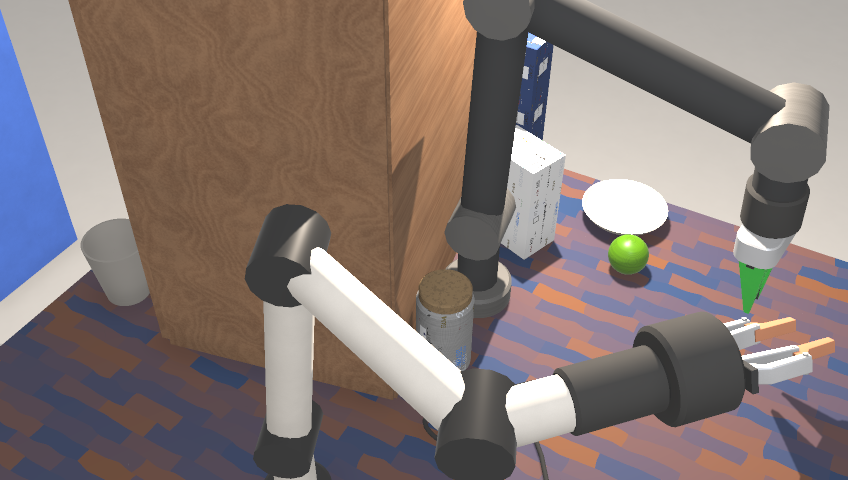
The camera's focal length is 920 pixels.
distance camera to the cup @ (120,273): 1209 millimetres
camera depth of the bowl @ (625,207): 1417 millimetres
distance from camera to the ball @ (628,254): 1276 millimetres
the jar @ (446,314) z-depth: 1090 millimetres
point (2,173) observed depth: 2061 millimetres
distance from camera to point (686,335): 708 millimetres
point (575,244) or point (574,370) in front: point (574,370)
